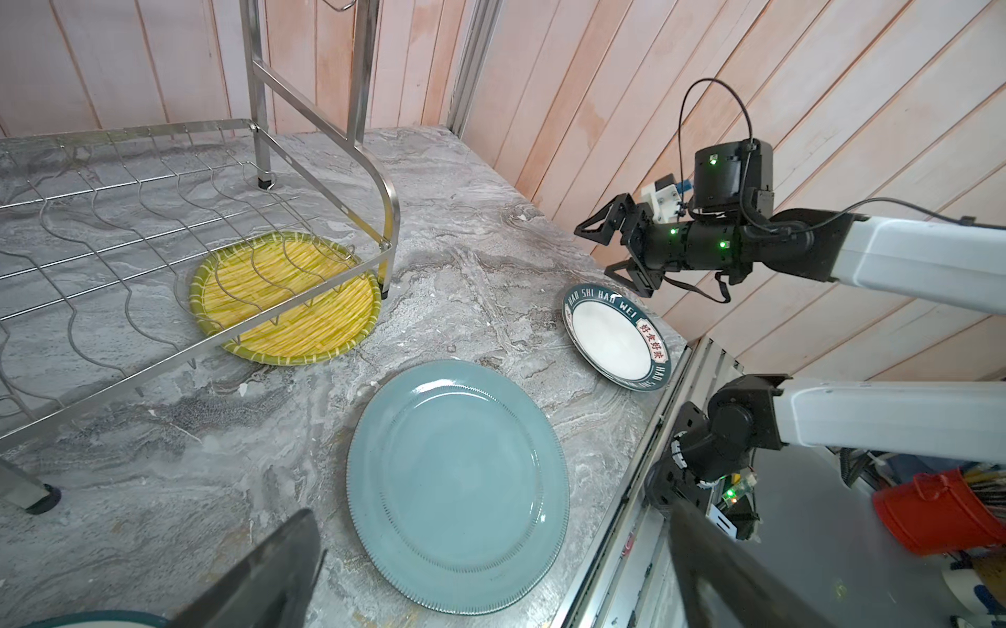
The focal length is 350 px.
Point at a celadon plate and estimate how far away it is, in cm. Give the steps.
Pixel: (456, 472)
Edges: (347, 486), (568, 486)
Span in pixels = 568 - 347 = 221 px
Actual span ≈ 21.7 cm
Distance from the camera = focal length · actual span / span in pixels = 350 · 21.7 / 221 = 34.4 cm
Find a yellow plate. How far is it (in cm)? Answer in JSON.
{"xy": [326, 325], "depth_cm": 38.5}
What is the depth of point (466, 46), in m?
0.760
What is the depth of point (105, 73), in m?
0.416
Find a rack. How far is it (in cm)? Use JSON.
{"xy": [120, 205], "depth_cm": 39.2}
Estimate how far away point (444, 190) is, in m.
0.663
